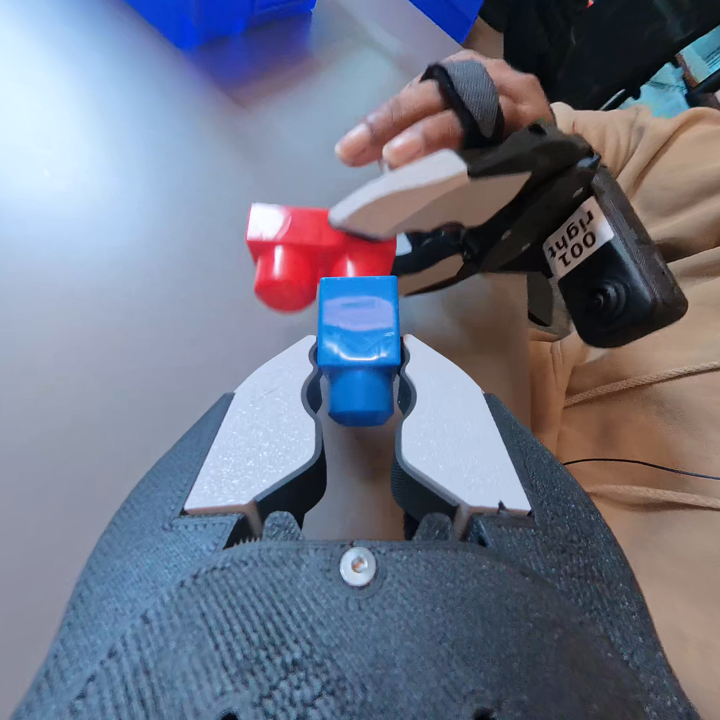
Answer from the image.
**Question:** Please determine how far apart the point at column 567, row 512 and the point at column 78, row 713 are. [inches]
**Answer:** 3.2

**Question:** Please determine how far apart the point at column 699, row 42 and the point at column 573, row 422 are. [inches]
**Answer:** 185.4

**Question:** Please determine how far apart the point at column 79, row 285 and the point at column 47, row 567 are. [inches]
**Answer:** 5.1

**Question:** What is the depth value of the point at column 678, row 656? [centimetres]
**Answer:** 16.7

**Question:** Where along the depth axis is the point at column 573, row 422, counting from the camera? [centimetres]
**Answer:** 27.3

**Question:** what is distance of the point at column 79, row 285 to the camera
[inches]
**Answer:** 6.2

